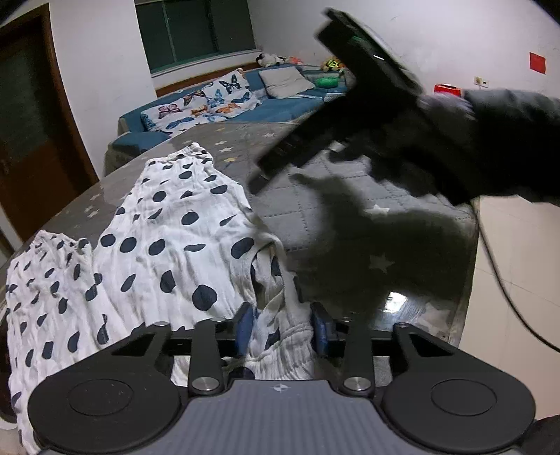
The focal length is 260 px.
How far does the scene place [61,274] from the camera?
9.57 inches

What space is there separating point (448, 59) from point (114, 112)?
3.132 m

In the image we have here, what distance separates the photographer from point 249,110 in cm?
213.8

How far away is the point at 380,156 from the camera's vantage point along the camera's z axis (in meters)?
0.187

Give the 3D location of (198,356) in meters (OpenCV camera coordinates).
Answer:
(-0.026, 0.034, 0.073)

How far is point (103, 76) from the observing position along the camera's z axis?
1.360 metres

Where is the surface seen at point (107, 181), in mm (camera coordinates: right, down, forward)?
(-380, -139, 466)

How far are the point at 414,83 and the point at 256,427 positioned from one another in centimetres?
19.9

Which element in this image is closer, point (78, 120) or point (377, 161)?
point (377, 161)

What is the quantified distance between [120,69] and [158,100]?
1.543ft

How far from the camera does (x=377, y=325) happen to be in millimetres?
152

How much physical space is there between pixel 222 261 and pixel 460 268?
0.642ft

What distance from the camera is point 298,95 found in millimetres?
2345

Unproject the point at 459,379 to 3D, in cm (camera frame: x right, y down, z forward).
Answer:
(4.8, 3.6, 5.1)

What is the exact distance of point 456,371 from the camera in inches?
2.16

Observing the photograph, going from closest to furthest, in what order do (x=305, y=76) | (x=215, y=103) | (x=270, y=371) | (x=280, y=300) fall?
(x=270, y=371) → (x=280, y=300) → (x=215, y=103) → (x=305, y=76)

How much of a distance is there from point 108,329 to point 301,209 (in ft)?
0.688

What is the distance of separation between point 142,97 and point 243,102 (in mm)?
933

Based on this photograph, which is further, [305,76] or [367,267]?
[305,76]

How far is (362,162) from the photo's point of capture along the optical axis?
32.0 centimetres

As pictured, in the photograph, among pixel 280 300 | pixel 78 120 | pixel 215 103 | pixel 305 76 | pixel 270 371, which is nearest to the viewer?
pixel 270 371

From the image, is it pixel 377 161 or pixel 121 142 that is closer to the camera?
pixel 377 161

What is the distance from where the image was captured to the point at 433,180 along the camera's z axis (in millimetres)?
177
